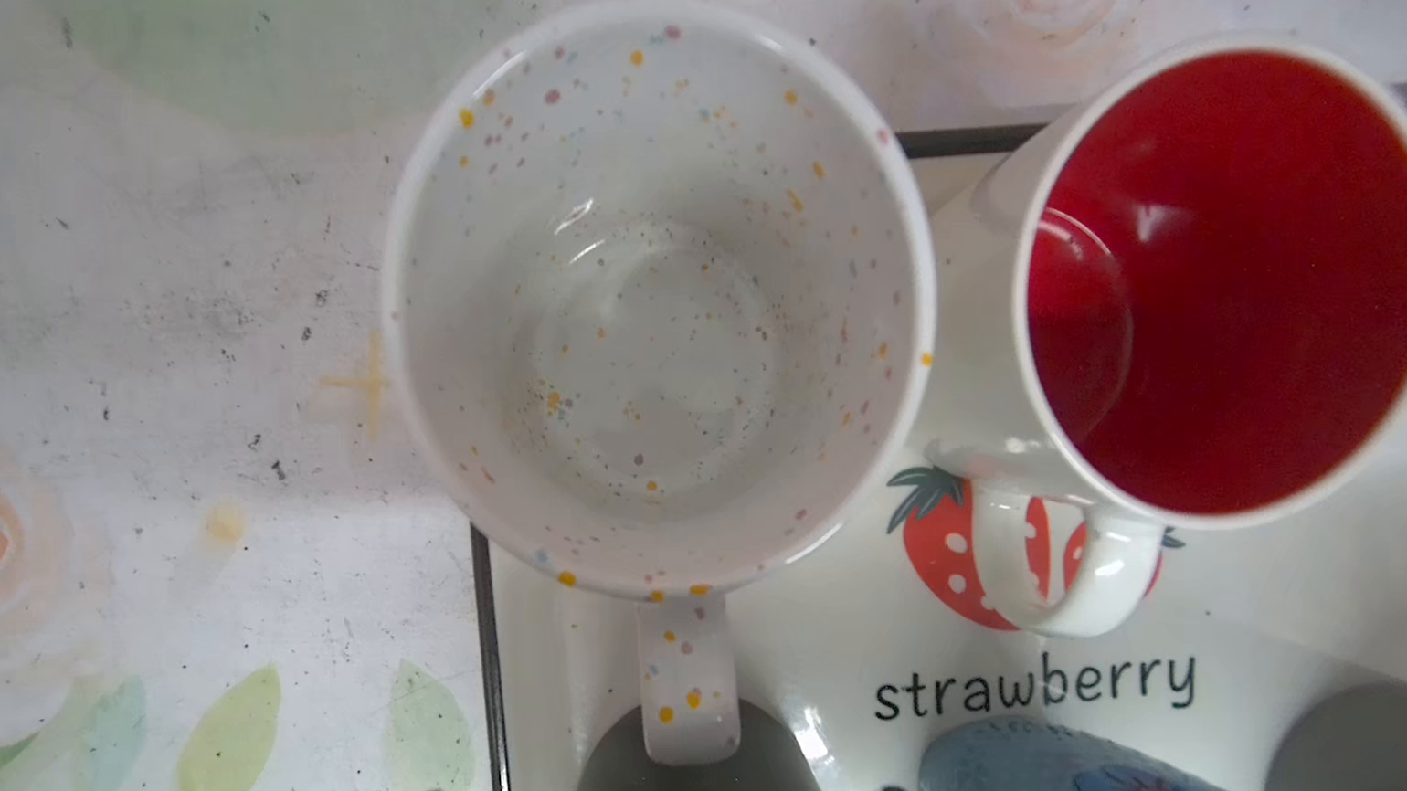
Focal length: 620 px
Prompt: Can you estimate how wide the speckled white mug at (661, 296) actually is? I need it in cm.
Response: 8.6cm wide.

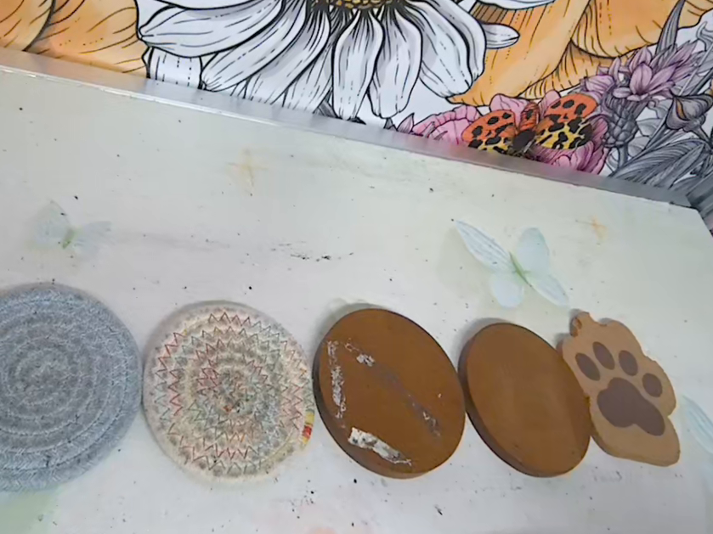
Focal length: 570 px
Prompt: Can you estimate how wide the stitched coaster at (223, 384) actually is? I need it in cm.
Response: 10.1cm wide.

